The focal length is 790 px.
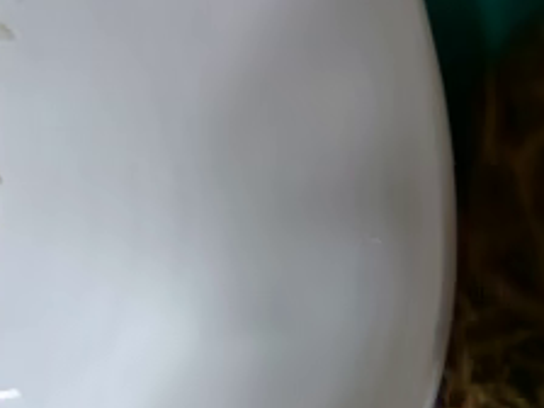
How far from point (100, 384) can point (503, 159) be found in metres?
0.082

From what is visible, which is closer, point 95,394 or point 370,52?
point 370,52

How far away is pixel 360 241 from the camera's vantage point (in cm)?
9.9

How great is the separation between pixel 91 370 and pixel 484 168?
0.079m

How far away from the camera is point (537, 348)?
87 mm

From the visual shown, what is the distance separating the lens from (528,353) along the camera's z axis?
8.8cm

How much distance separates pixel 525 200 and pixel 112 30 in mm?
59

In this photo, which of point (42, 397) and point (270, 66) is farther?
point (42, 397)

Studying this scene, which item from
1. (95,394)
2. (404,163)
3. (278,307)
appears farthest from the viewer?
(95,394)

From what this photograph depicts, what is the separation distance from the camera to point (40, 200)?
125mm

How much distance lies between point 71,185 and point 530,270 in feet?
0.228

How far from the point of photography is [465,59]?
9.7 centimetres

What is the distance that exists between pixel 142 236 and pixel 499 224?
56 mm

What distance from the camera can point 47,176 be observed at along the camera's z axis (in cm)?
12.3

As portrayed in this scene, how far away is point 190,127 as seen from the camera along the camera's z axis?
0.111m

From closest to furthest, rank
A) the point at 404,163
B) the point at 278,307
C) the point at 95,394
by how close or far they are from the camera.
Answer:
the point at 404,163, the point at 278,307, the point at 95,394

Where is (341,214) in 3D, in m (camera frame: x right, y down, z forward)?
(0.009, 0.001, 0.100)

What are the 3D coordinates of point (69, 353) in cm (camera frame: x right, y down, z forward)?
(-3.4, 2.5, 13.5)

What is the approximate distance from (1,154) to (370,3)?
6.3 cm

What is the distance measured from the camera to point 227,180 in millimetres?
112

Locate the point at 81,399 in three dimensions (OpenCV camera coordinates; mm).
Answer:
(-33, 34, 138)

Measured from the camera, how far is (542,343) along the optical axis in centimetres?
8.7

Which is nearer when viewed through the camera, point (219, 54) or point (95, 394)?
point (219, 54)
